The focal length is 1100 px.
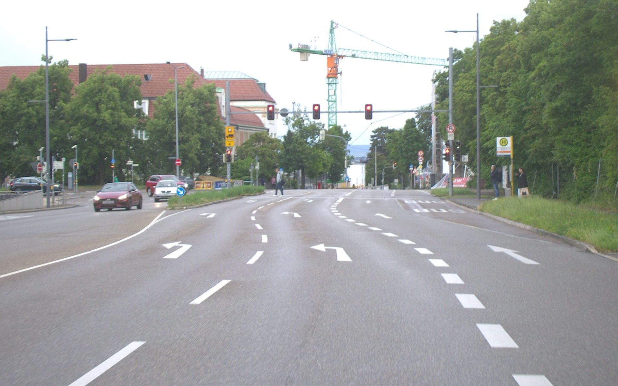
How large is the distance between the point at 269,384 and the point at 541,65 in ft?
185

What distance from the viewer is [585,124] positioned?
5117 centimetres

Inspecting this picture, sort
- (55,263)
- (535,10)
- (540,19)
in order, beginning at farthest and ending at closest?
(535,10) > (540,19) > (55,263)

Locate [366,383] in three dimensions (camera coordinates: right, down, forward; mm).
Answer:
(462, 1492, 8529)

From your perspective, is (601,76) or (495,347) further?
(601,76)

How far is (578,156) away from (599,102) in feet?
9.42

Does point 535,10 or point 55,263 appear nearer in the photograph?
point 55,263

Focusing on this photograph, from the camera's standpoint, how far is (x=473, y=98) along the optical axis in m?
75.1

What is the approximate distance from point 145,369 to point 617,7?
41438mm

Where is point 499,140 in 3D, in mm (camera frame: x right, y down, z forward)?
(12296, -3103, 70551)

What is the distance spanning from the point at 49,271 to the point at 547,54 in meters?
49.4

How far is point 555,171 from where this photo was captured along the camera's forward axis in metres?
61.0

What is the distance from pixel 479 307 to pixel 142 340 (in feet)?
15.5

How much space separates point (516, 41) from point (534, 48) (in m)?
10.8

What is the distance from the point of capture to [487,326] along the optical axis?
1173 cm

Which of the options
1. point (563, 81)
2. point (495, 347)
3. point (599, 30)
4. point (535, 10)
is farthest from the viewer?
point (535, 10)

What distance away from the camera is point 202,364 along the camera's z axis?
29.9ft

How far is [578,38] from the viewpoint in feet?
163

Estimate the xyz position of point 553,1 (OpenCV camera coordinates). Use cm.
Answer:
(1655, -1251, 7409)

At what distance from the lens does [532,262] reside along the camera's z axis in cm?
2057

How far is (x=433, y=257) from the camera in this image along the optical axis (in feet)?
69.2

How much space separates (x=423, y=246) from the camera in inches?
960

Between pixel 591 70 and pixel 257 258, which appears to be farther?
pixel 591 70
